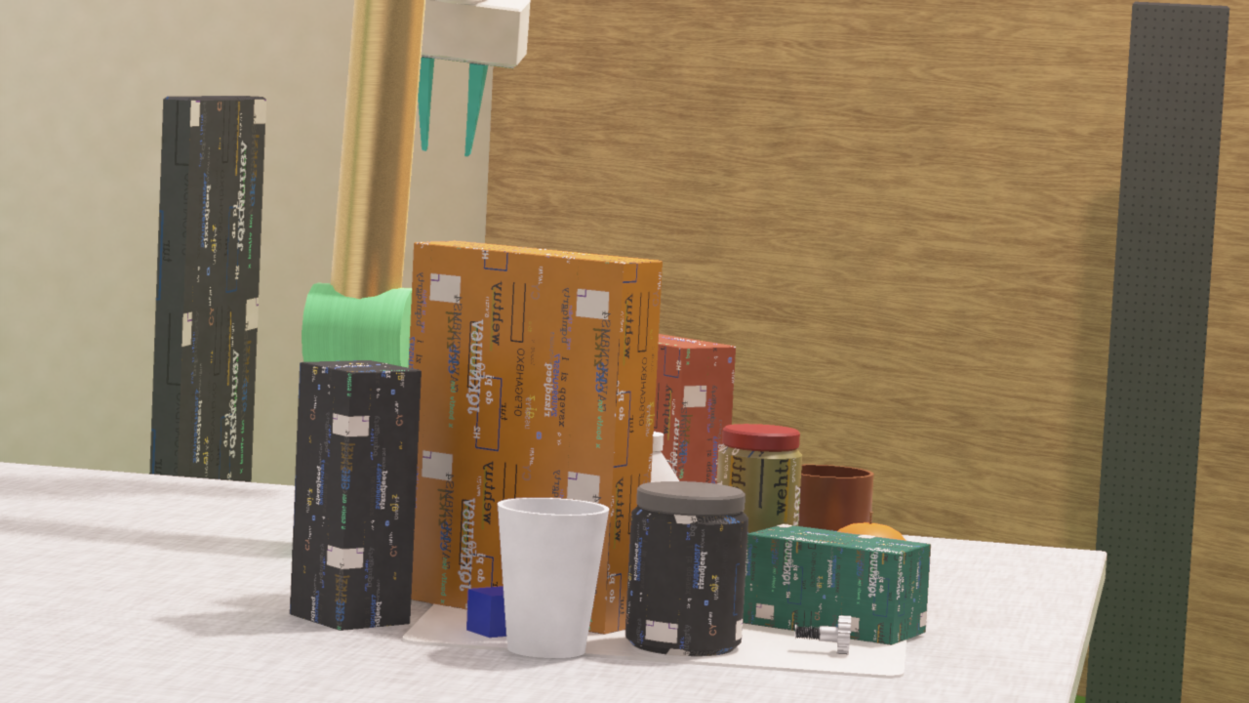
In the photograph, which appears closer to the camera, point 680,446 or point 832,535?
point 832,535

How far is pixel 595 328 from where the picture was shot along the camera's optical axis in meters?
2.33

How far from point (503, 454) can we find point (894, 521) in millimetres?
3393

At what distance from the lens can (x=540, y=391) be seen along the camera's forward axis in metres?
2.36

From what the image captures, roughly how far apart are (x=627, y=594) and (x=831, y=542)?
0.19m

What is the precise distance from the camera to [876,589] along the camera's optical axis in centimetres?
235.8

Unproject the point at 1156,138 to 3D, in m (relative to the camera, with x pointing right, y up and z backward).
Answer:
(0.842, 0.337, -4.793)

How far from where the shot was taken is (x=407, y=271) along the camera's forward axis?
6.40 meters

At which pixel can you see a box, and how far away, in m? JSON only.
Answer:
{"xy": [837, 582], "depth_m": 2.374}

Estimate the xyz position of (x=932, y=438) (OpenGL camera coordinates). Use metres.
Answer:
(0.573, -0.163, -5.639)

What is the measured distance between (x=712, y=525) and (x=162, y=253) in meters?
2.07

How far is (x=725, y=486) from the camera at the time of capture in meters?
2.32

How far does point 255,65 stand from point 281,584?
3.68 metres

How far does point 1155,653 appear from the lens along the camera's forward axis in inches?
191.48

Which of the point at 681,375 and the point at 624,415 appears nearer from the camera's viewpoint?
the point at 624,415

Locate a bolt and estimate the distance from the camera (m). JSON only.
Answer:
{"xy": [828, 634], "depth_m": 2.306}

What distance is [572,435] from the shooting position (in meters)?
2.35

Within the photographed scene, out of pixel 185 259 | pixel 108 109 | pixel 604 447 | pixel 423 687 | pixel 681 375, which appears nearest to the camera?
pixel 423 687

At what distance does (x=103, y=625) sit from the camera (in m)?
2.29
